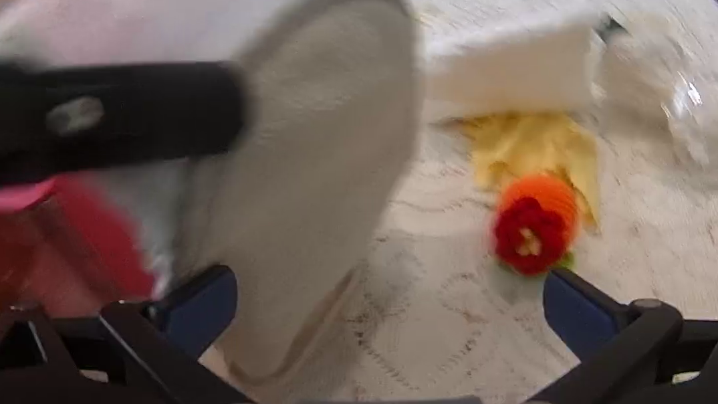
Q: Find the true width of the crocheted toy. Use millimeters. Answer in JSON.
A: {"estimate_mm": 37}
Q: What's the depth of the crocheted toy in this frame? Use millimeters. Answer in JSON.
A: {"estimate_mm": 209}
